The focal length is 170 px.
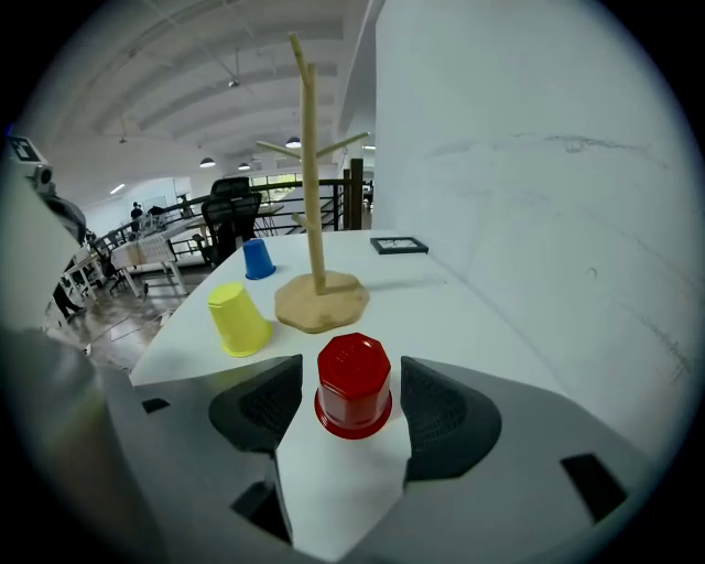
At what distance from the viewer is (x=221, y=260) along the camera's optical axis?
1265 millimetres

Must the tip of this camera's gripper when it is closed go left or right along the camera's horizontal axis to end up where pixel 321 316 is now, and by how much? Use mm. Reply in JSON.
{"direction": "left", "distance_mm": 39}

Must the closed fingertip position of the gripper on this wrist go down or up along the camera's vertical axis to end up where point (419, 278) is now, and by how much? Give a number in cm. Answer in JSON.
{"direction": "up", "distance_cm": 5.6}

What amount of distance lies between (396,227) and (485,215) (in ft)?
1.473

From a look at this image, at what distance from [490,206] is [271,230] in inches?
91.92

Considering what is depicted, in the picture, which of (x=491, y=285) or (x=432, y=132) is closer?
(x=491, y=285)

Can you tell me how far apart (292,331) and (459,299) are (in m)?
0.292

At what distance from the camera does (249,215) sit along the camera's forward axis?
126.8cm

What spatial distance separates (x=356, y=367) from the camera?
0.323 feet

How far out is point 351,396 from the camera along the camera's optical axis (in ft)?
0.281

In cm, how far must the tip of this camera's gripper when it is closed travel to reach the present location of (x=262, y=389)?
6.1

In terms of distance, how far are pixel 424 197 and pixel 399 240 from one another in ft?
0.513

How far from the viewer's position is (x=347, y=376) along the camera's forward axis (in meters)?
0.095

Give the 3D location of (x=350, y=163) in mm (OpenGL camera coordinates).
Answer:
(-25, 1389, -1759)

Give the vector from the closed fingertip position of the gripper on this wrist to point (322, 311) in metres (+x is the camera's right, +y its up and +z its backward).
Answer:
(-0.039, 0.005, -0.138)

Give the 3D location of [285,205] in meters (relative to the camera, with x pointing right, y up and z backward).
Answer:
(-0.911, 1.005, -2.062)

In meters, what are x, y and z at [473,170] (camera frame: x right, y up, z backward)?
(0.240, 0.218, -0.254)

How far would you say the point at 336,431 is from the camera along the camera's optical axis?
4.34 inches

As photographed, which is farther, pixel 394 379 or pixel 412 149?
pixel 412 149

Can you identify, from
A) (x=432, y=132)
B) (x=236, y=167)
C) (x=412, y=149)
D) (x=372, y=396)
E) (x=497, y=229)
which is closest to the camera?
(x=372, y=396)

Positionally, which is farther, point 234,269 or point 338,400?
point 234,269

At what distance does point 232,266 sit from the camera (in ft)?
1.325

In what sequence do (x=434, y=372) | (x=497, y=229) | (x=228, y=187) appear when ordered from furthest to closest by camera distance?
(x=228, y=187) → (x=497, y=229) → (x=434, y=372)

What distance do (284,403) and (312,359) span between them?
12.2cm

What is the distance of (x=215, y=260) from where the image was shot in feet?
4.155

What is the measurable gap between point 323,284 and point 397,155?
0.641 metres

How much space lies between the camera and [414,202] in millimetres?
506
